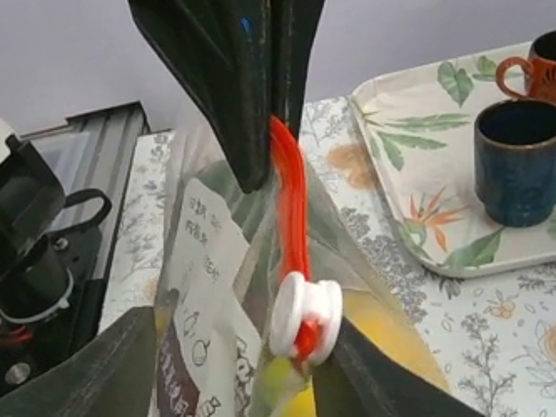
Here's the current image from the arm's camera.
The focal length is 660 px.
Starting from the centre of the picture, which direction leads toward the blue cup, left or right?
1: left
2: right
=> 2
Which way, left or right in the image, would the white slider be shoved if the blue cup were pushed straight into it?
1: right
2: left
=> 2
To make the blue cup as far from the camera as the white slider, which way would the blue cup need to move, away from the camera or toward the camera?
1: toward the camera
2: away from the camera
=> 1
